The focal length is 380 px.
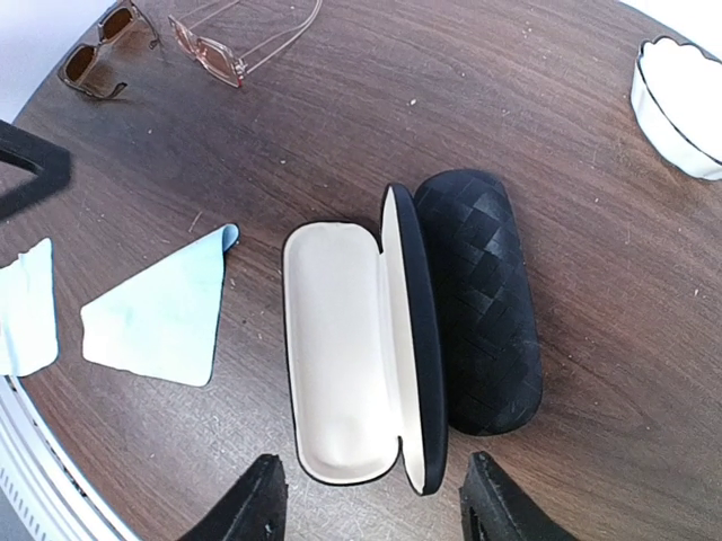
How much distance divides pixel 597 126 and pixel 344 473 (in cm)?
31.2

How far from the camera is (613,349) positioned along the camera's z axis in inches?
8.31

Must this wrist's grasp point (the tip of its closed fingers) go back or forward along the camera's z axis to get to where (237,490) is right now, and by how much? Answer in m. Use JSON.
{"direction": "back", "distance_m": 0.021}

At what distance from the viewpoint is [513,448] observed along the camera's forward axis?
204 millimetres

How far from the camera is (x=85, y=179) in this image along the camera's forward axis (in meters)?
0.317

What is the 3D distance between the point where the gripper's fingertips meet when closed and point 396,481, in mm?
139

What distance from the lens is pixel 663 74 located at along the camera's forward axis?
0.731 ft

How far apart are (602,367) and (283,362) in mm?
208

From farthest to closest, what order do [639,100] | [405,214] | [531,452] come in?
[639,100] > [531,452] > [405,214]

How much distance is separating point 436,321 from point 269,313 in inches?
5.06

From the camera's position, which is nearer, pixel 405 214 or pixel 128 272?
pixel 405 214

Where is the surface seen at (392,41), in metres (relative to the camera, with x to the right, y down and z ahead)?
(0.023, -0.208, 0.308)

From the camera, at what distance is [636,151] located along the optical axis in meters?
0.247

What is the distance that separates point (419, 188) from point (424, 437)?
0.150 meters

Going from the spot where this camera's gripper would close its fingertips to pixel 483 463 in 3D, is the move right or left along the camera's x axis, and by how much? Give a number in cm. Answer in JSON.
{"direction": "right", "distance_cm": 2.7}

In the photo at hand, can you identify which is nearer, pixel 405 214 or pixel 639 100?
pixel 405 214

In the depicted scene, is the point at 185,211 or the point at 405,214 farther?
the point at 185,211

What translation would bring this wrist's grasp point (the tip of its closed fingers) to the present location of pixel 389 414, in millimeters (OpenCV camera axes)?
(12, 30, 117)

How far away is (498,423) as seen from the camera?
0.181 meters

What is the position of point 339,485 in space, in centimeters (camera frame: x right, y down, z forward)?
(-1.6, 12.2, 19.1)

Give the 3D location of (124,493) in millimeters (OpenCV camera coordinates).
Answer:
(-190, 177, 222)

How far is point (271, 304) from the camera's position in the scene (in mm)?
251

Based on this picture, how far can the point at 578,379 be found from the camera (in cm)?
21.0

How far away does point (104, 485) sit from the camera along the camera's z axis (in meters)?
0.225

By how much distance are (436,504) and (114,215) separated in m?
0.346

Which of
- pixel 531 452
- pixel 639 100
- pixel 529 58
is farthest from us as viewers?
pixel 529 58

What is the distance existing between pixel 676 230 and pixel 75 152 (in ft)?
1.927
